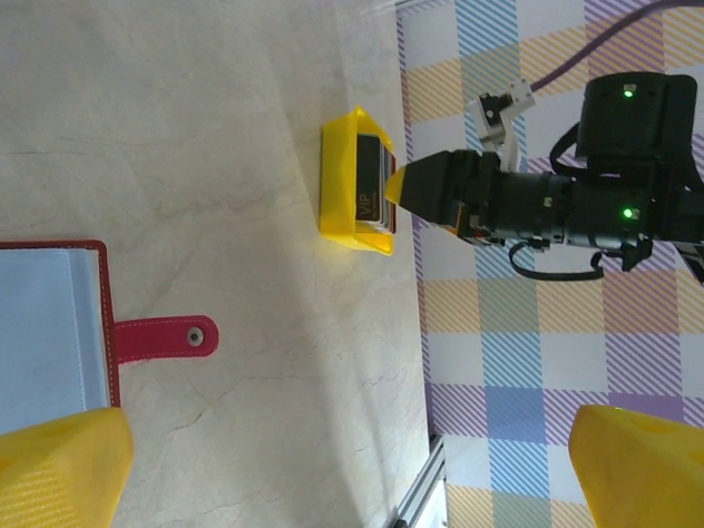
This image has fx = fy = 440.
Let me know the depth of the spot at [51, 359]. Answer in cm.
18.2 centimetres.

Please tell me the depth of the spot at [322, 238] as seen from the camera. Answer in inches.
16.3 inches.

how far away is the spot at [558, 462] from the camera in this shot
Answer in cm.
67.1 centimetres.

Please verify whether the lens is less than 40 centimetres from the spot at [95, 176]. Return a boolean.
True

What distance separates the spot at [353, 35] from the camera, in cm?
50.9 centimetres.

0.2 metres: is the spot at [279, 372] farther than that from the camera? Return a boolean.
True

